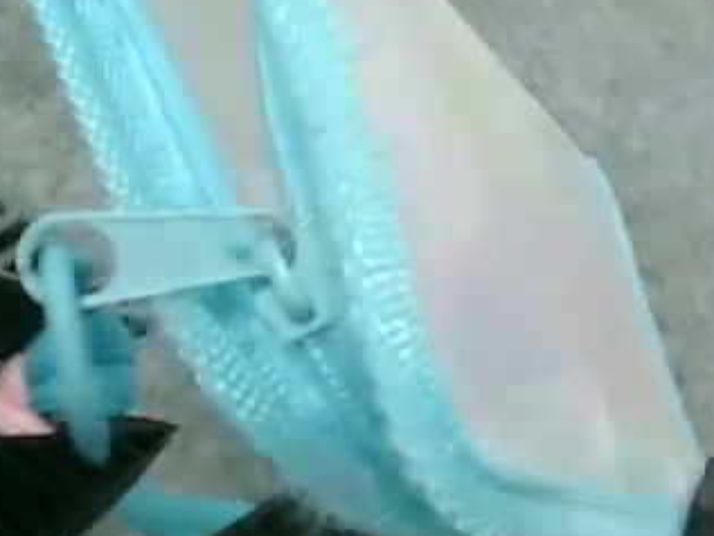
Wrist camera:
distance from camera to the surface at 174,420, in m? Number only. 0.231
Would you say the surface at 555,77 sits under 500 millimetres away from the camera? yes
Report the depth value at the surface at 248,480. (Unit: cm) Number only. 23.3
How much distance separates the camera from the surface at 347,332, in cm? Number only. 12.0
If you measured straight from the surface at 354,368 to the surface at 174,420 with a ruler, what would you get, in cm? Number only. 12.0
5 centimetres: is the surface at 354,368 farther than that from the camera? yes
